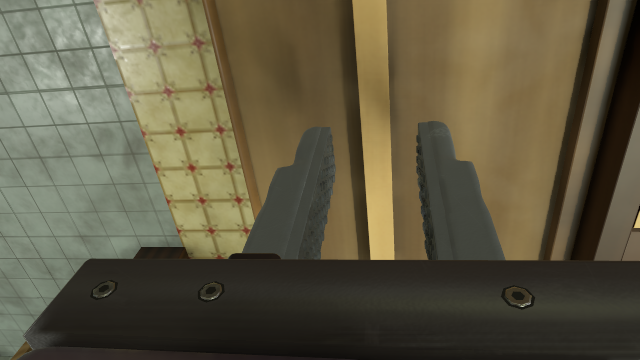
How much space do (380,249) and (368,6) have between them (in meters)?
0.115

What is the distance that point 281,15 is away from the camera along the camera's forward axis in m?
0.180

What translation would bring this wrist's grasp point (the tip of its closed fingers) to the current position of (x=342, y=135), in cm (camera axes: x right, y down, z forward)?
(-1.0, -0.9, 4.4)

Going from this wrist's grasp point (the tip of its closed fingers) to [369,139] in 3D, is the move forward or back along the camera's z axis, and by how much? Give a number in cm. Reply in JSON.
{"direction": "forward", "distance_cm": 2.2}

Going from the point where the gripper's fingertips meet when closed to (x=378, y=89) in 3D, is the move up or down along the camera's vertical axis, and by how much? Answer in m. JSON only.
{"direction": "up", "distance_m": 0.024}

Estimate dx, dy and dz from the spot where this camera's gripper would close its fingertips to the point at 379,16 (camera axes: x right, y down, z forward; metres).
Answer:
(0.001, -0.047, -0.006)

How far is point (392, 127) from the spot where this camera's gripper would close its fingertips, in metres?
0.043

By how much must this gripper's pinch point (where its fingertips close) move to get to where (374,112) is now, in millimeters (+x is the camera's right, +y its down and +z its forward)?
(2, -16, 15)

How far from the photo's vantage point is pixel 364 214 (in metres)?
0.230

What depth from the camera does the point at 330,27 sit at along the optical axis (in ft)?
0.592

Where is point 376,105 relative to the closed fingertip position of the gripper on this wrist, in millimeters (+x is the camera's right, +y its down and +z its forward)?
(2, -18, 13)

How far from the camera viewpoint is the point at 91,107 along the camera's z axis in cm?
116.0

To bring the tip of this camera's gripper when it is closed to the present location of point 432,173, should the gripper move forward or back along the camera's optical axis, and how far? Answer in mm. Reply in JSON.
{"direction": "back", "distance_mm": 38}

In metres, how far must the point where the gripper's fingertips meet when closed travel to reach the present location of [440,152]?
0.034

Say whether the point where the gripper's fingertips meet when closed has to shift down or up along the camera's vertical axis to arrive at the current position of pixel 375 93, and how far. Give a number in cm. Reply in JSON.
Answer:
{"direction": "up", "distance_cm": 2.3}

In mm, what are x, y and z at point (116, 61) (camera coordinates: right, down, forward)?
(-509, -296, 1079)

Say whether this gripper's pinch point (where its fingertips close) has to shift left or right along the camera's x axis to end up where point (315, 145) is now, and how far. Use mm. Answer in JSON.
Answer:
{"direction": "left", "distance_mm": 22}

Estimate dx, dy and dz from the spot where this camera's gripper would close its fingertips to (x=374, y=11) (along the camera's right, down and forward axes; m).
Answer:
(-0.001, -0.049, -0.006)
